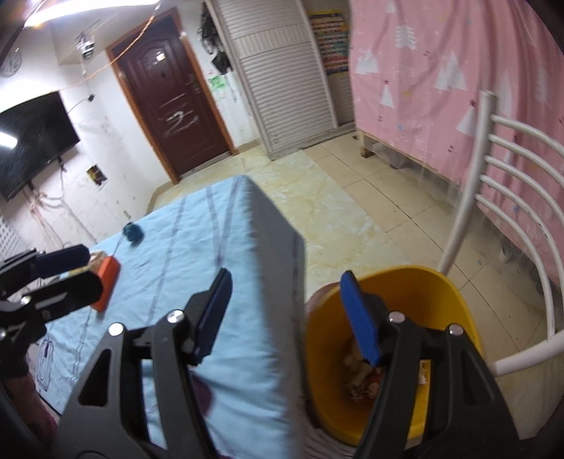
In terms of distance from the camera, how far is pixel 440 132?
805mm

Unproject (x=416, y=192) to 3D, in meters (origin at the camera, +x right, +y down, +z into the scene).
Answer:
(0.840, -0.193, 1.206)

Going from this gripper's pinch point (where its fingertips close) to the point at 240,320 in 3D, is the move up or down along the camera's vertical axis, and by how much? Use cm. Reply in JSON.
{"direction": "down", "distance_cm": 4.4}

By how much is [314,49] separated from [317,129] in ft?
2.659

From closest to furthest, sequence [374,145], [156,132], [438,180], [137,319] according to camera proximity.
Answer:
[137,319] → [438,180] → [374,145] → [156,132]

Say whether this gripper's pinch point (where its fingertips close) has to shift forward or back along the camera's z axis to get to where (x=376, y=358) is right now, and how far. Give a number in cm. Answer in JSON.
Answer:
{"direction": "back", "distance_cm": 6.8}

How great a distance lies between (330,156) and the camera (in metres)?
1.799

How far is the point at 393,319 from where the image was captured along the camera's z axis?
0.234 ft

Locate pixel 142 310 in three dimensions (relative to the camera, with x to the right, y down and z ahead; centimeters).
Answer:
(-16.3, 10.0, 19.2)

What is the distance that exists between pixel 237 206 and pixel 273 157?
185.8 centimetres

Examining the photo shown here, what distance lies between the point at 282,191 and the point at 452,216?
1187 millimetres

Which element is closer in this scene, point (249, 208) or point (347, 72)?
point (249, 208)

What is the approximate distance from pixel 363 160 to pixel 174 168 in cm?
213.3

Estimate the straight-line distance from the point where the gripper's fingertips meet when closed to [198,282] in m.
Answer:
0.120

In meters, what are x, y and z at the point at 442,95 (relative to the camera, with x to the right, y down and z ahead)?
(0.756, -0.614, 0.706)

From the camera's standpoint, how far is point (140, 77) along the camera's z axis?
1.591m

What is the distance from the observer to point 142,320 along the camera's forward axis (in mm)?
182

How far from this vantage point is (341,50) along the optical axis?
5.082 feet

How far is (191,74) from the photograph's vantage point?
1811 millimetres

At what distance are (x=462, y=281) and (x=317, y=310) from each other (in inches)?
36.27

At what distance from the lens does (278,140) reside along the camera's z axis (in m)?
1.940

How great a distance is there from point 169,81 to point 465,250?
2.937 m

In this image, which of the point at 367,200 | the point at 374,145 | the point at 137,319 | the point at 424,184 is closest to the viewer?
the point at 137,319

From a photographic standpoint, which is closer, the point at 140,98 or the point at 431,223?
the point at 431,223

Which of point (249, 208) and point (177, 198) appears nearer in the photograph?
point (249, 208)

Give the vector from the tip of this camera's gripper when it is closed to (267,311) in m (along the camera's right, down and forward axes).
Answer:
(-0.016, 0.038, 0.042)

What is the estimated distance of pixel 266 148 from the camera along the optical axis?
195.6 centimetres
